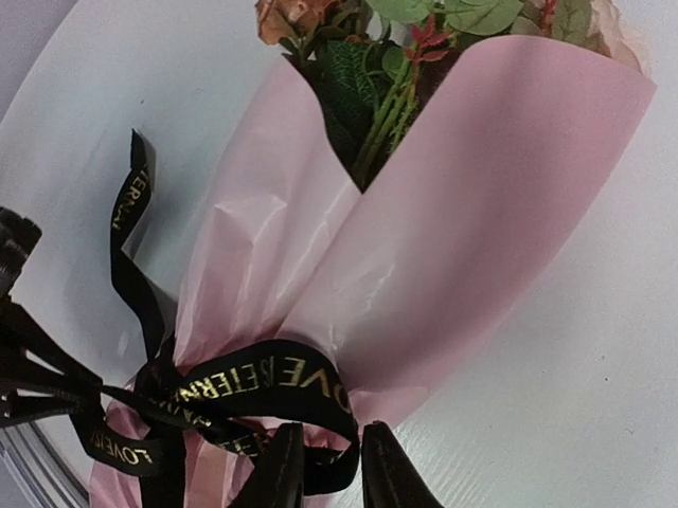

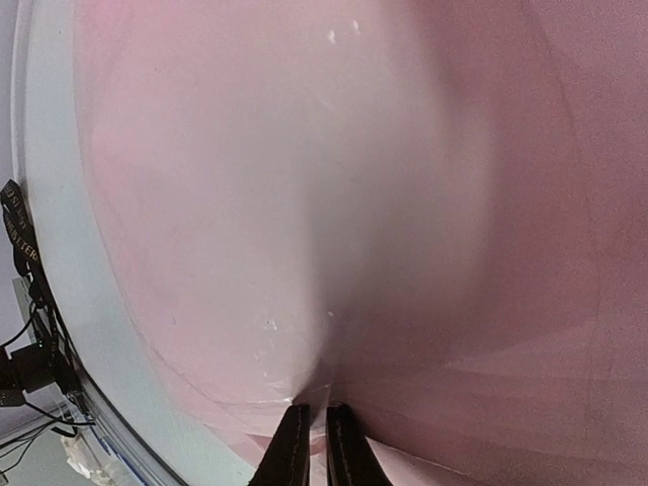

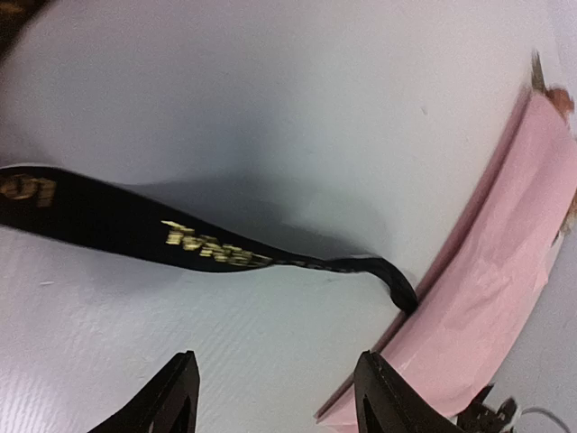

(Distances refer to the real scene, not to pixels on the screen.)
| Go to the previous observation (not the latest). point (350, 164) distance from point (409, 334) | 38 mm |
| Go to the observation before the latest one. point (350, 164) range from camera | 70 mm |
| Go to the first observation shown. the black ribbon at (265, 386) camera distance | 121 mm |
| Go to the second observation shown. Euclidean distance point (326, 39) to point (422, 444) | 100 mm |
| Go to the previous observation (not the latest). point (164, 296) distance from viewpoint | 135 mm |
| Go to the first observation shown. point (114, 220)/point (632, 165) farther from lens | point (114, 220) |
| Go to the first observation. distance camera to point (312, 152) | 136 mm |
